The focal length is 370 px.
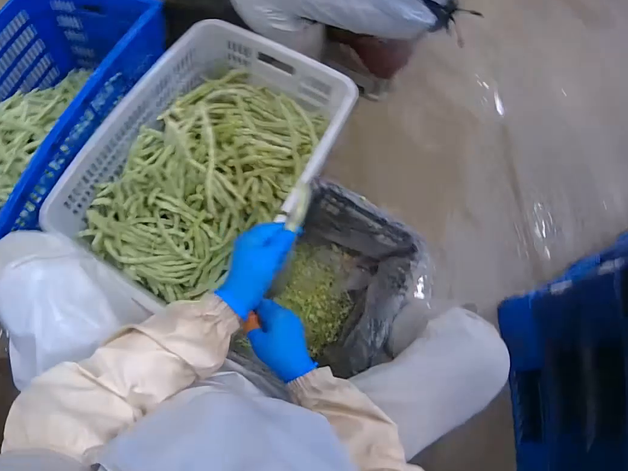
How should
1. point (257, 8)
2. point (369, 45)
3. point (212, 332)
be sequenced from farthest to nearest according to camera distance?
point (369, 45)
point (257, 8)
point (212, 332)

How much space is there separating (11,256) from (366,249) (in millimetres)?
677

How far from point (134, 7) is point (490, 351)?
89.2 cm

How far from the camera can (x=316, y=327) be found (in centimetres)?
79.2

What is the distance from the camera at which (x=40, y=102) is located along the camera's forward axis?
2.307 feet

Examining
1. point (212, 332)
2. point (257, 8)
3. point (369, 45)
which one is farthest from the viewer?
point (369, 45)

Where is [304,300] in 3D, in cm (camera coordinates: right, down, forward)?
(-1.8, 14.2, 79.9)

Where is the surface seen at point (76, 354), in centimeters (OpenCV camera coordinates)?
(-29.2, 15.6, 38.0)

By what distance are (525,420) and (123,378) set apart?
956 millimetres

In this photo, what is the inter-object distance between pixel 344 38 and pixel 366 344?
721mm

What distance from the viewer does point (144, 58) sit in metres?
0.628

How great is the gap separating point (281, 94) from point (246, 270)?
1.612 feet

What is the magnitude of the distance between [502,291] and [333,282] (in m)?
0.481

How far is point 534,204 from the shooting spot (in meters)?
0.951

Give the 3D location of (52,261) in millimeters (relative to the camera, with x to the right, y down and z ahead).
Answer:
(-358, 40, 420)

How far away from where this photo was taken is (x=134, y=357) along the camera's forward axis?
0.325 m

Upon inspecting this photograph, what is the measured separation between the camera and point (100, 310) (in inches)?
16.82

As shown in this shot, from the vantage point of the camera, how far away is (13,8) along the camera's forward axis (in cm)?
54.0

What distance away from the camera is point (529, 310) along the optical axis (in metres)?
0.773

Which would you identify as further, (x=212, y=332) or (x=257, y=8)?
(x=257, y=8)

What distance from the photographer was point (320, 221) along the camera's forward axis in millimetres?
818

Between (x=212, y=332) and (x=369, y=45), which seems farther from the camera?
(x=369, y=45)
